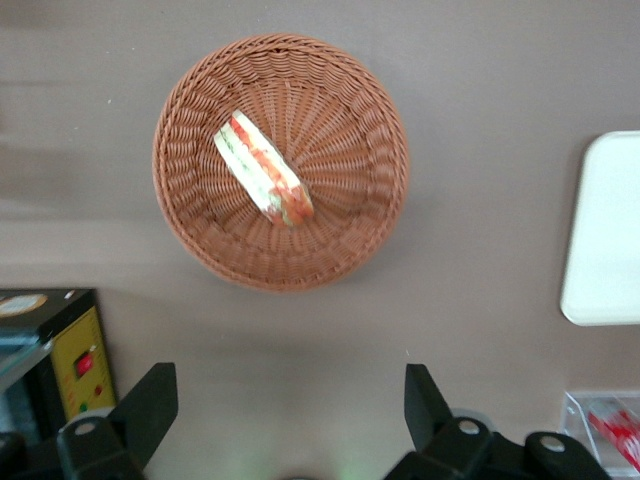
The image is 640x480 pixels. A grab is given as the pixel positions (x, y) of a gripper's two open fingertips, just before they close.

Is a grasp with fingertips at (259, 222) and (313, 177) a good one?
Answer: Yes

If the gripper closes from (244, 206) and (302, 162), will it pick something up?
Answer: Yes

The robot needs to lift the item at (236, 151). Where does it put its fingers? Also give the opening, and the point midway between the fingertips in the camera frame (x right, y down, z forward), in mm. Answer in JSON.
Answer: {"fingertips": [[248, 203], [297, 161]], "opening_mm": 68, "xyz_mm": [-52, -64, 403]}

